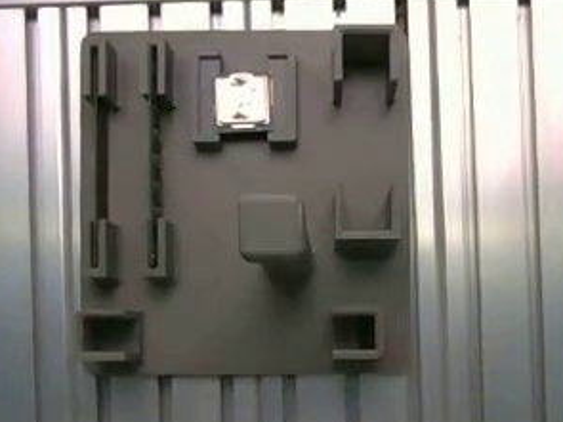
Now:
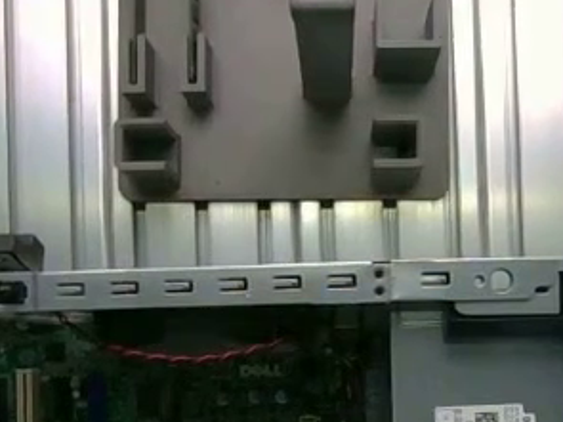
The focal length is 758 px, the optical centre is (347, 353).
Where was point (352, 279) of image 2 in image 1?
out of view
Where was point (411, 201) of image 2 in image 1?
[372, 374]
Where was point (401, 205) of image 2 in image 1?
[363, 376]
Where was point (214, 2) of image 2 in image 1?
[176, 178]
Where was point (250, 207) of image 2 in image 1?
[213, 380]
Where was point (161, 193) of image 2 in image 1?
[124, 370]
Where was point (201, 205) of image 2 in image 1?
[164, 378]
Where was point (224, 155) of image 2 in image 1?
[186, 331]
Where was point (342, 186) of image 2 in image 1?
[304, 362]
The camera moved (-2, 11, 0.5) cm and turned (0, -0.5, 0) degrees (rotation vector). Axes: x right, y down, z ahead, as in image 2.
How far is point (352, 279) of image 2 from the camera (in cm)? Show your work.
Same point in image 1: out of view, so can't triangulate
Estimated depth ≈ 30.5 cm
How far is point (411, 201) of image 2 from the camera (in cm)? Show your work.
Same point in image 1: (372, 374)
Lens distortion: small
Corrected for the turn = (372, 374) rotated by (0, 0.5, 0) degrees = (379, 374)
Parallax in y = 374 − 201 = 173 px
Pixels from centre = 374 − 353 = 21 px
Depth = (focal length × move down − pixels from centre × move ahead) / parallax = (758 × 11 − 21 × 0.5) / 173 = (8338 − 10.5) / 173 = 8327.5 / 173 = 48.1 cm
